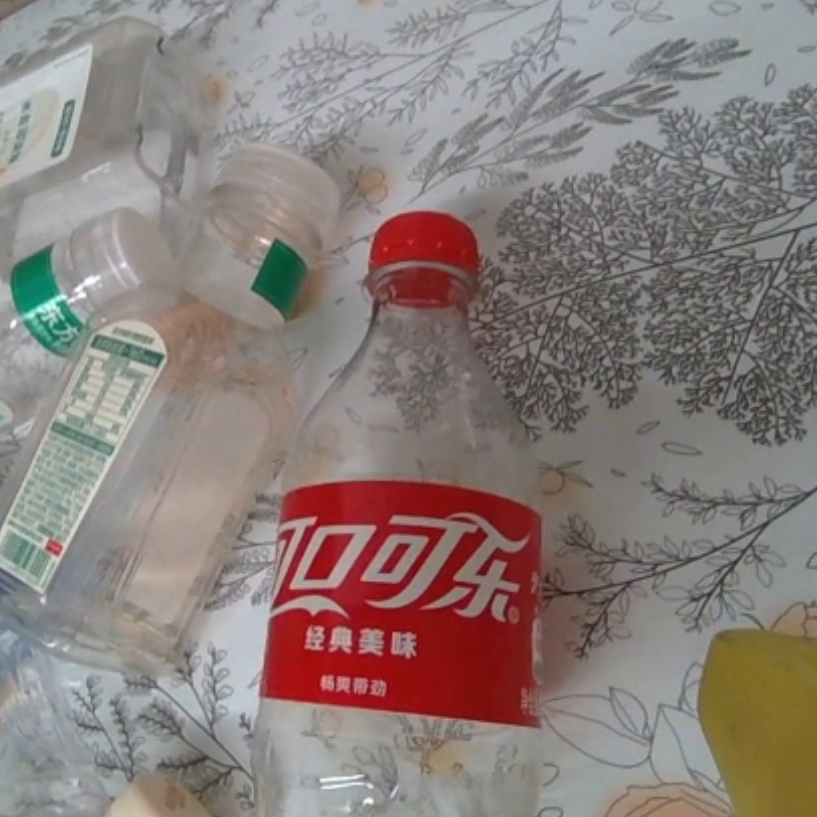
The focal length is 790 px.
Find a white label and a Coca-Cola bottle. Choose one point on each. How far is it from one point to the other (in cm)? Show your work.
White label: pixel (119, 365), depth: about 22.0 cm
Coca-Cola bottle: pixel (397, 735), depth: about 15.2 cm
Offset in the image plane: about 10.1 cm
Depth offset = 22.0 - 15.2 = 6.8 cm
Distance = sqrt(offset in the image plane^2 + depth offset^2) = sqrt(10.1^2 + 6.8^2) = 12.2 cm
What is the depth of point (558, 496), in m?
0.208
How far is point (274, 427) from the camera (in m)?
0.246
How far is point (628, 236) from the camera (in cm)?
22.8
